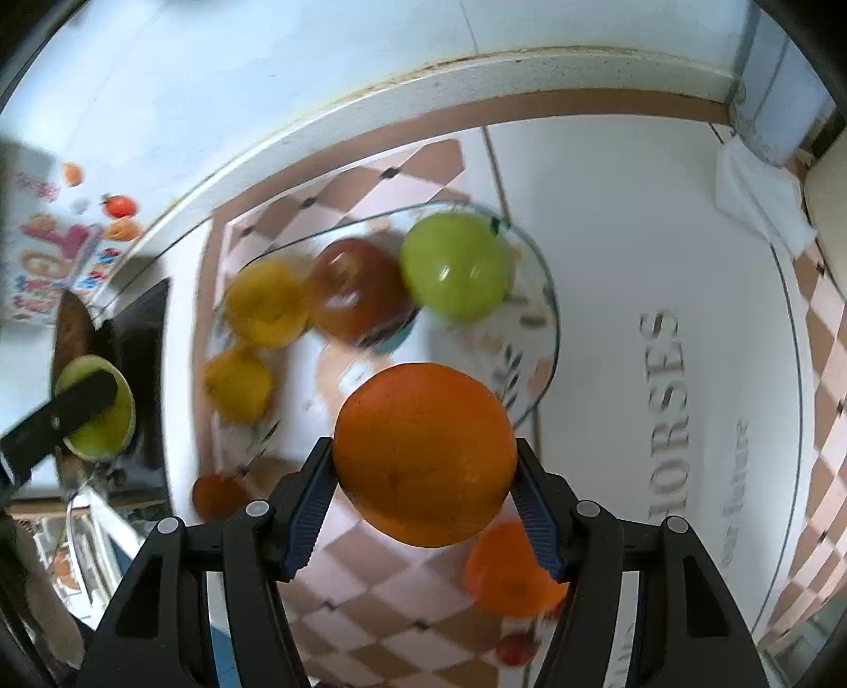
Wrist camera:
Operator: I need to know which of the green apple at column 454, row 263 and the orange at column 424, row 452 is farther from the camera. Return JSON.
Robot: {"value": "green apple"}
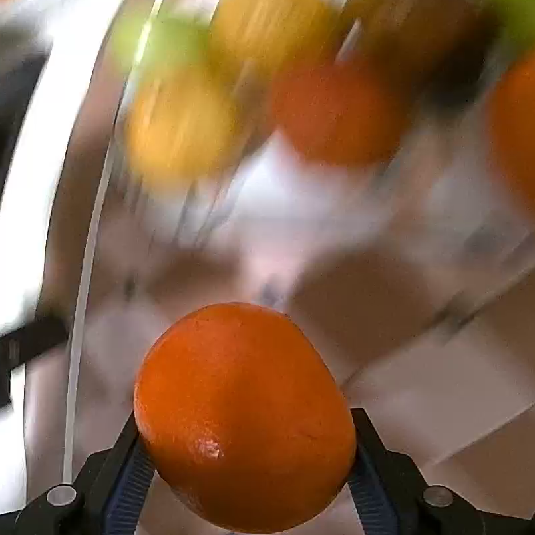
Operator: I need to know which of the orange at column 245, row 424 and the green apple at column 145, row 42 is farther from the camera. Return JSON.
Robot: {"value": "green apple"}
